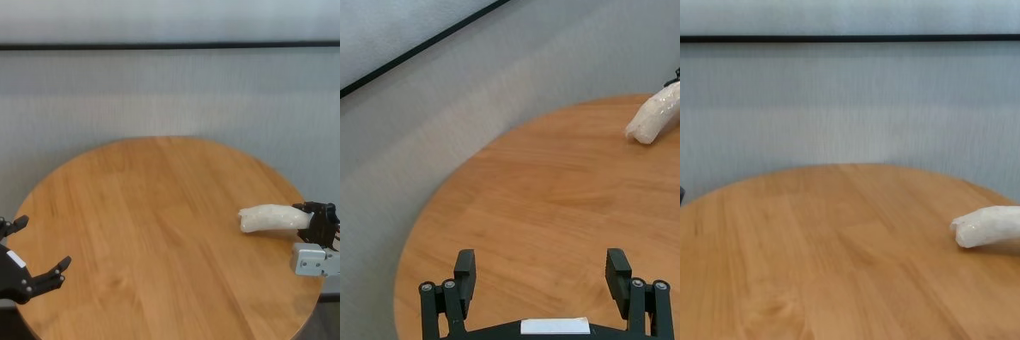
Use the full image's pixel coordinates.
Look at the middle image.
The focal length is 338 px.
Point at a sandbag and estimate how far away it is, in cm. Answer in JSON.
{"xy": [658, 113], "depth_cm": 51.4}
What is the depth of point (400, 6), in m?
0.544
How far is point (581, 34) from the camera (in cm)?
82.1
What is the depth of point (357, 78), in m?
0.535
